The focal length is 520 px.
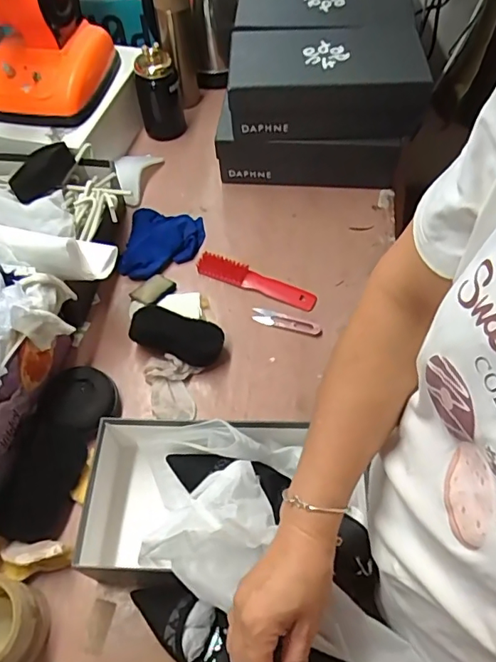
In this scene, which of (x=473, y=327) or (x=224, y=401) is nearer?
(x=473, y=327)

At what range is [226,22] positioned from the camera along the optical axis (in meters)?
1.033

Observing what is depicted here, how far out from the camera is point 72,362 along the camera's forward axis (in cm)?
73.8

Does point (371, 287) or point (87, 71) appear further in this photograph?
point (87, 71)

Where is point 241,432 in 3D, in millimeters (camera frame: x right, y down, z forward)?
(-7, 117, 605)

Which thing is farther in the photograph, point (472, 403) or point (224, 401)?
point (224, 401)

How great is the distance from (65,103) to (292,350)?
56.8cm

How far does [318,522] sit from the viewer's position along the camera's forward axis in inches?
16.41

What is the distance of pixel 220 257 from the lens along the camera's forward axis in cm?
81.5

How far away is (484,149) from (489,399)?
14.4 centimetres

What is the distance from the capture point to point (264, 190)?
2.989 ft

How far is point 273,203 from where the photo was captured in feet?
2.936

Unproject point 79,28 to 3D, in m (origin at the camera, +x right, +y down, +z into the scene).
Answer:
(-0.288, -0.515, 0.887)

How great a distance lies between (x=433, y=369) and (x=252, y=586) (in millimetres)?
226

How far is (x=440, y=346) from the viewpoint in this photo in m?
0.308

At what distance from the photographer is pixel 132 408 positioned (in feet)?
2.307

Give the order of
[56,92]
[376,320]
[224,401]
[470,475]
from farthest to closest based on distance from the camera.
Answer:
1. [56,92]
2. [224,401]
3. [376,320]
4. [470,475]

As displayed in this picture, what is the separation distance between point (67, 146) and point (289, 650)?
76.1 centimetres

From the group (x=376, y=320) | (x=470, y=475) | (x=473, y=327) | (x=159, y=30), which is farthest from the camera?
(x=159, y=30)

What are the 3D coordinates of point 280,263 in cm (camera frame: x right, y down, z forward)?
(5.2, -10.6, 82.3)

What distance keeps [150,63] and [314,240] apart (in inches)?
16.97

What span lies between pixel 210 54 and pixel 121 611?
103.5 cm

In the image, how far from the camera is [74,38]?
34.33 inches
